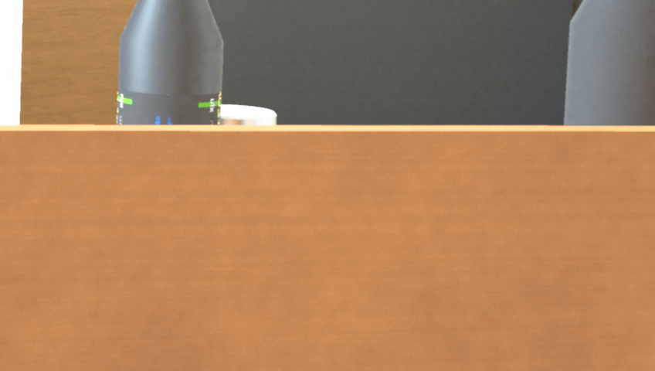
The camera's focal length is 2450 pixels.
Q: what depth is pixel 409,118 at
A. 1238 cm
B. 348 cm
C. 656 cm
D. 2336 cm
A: B
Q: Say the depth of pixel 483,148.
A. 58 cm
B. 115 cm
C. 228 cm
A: B
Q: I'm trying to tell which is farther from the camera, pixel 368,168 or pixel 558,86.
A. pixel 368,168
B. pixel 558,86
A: B
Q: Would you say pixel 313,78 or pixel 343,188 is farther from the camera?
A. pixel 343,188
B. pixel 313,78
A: B
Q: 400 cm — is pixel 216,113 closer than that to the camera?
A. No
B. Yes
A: B
